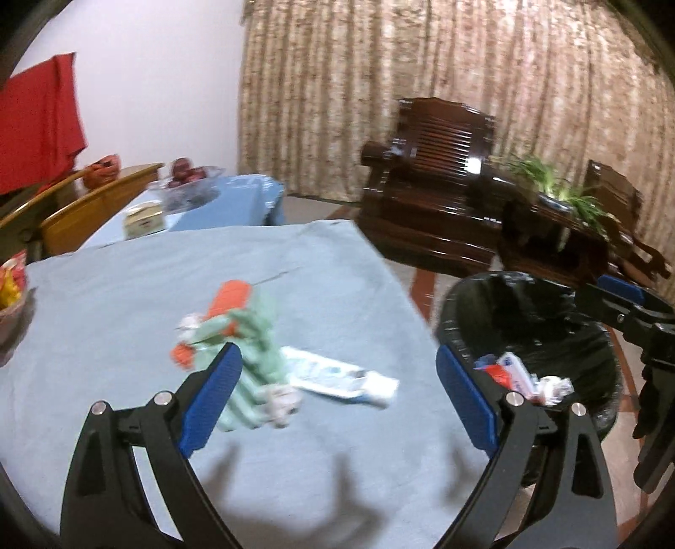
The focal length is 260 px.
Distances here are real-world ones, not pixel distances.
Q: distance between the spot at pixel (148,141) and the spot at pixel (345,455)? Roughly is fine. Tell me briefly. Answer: approx 208 cm
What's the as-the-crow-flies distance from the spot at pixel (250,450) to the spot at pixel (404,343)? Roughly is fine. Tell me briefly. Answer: Just about 21 cm.
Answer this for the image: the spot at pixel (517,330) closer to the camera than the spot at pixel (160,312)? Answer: no
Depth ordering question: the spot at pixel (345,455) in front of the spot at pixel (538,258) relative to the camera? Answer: yes
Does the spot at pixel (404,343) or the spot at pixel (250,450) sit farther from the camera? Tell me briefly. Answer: It's the spot at pixel (404,343).
